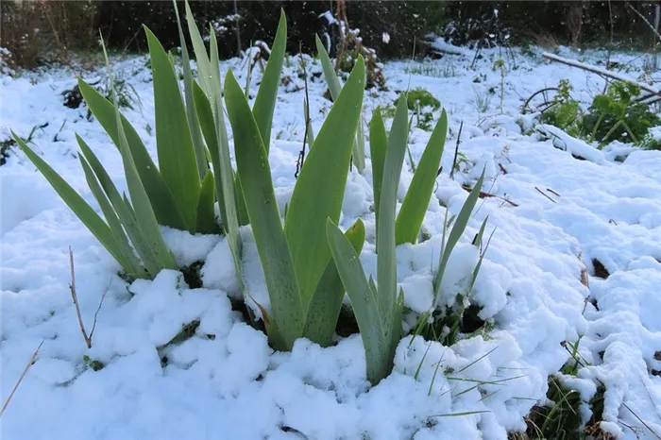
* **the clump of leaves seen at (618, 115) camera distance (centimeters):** 241.1
